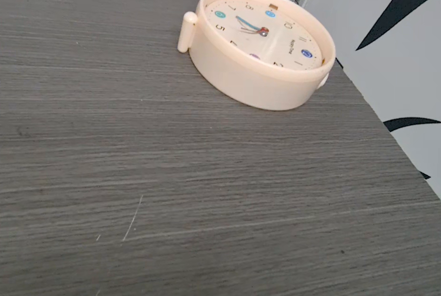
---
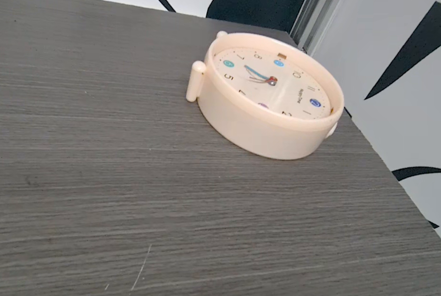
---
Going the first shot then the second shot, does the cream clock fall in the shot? Yes
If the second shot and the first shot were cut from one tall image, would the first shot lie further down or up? Down
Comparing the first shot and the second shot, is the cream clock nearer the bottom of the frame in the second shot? Yes
